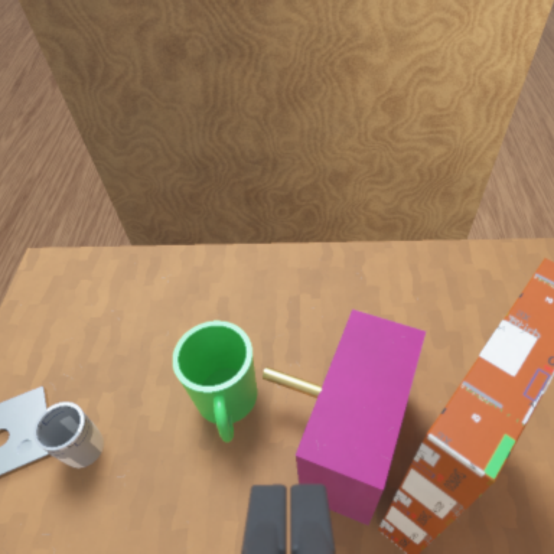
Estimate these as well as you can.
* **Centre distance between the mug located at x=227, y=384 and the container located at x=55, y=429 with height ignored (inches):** 5.7
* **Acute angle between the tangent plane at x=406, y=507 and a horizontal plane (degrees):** 90
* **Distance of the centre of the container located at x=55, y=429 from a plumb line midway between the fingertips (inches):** 9.8
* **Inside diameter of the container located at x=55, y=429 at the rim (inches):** 1.5
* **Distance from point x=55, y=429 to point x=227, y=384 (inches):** 6.9
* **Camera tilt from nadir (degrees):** 38
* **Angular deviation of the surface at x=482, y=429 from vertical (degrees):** 90
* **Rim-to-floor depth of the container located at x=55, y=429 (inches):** 1.9
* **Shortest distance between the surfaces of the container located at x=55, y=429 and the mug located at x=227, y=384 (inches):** 3.5
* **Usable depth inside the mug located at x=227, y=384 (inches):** 3.2
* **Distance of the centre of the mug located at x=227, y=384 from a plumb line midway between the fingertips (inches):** 7.7
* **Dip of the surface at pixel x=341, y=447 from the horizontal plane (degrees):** 0
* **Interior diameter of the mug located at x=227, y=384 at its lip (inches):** 2.4
